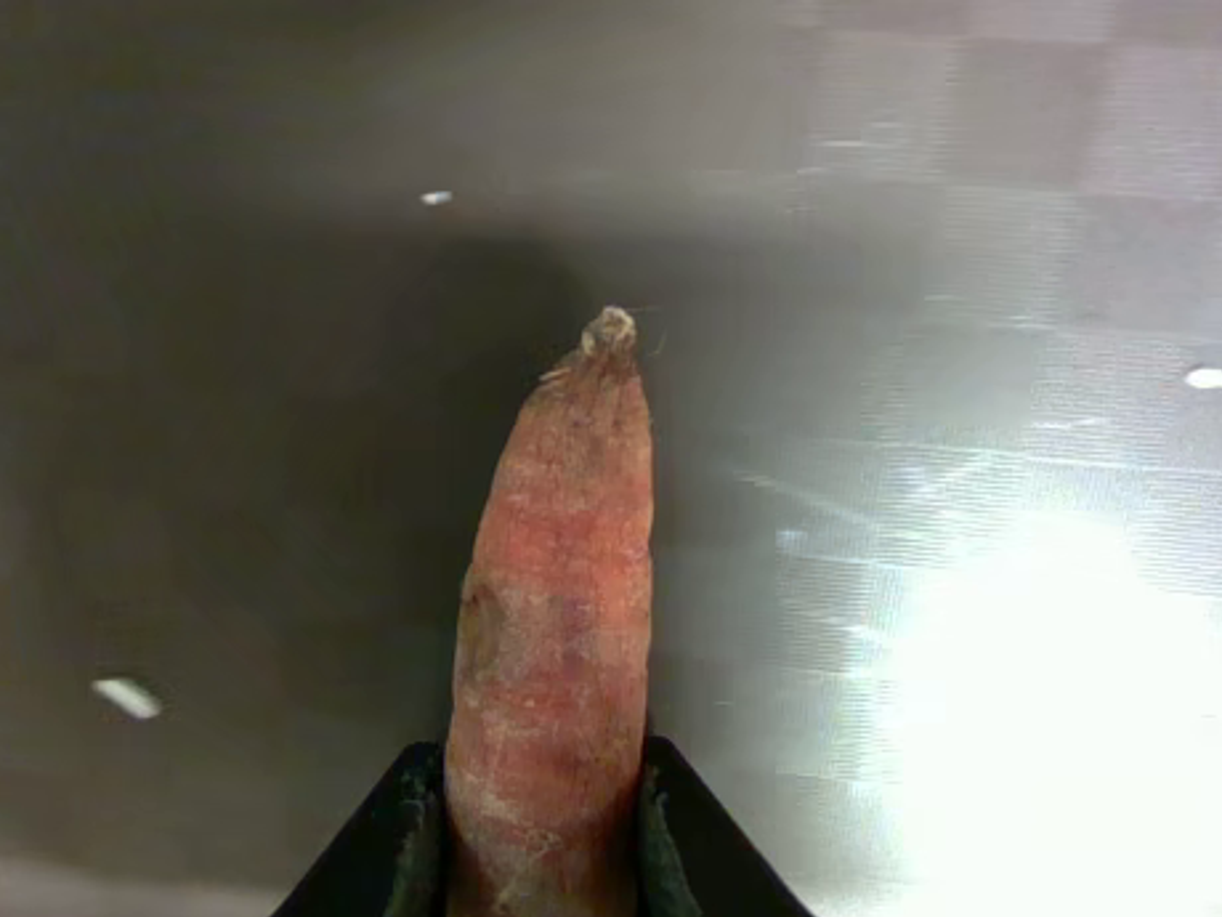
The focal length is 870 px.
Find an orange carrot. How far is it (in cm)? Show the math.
Position in the image: (553, 628)
Opposite edges: (461, 628), (650, 638)
Span in pixels = sqrt((650 - 461)**2 + (638 - 628)**2) = 189 px
Real span ~ 1.8 cm
Depth = focal length * real span / span in pixels = 870 * 1.8 / 189 = 8.3 cm
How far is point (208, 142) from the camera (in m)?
0.087
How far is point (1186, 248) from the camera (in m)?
0.079
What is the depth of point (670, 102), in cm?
8.1
